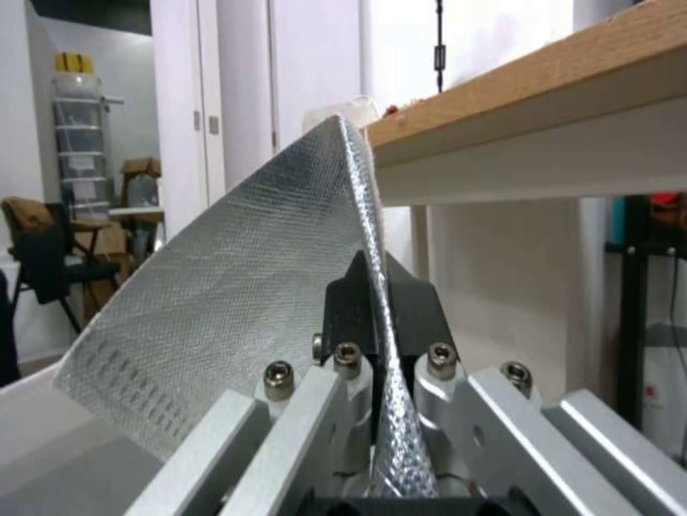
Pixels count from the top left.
Along the camera's viewing axis, the point at 576,237 is 86 cm out.
The direct distance between the point at 257,122 and the point at 535,119 works out to 132 cm.
The point at 486,262 is at a depth of 107 cm.
Of the point at 563,162 and the point at 6,214, the shallower in depth is the point at 563,162.
Straight-line distance, the point at 563,162 to the point at 567,277: 69 cm.
From the lens, the point at 567,277 is about 86 cm away.
Taking depth into account, the point at 486,262 and the point at 6,214 are 268 cm apart.
The distance from the camera to the point at 535,119 is 26 cm.
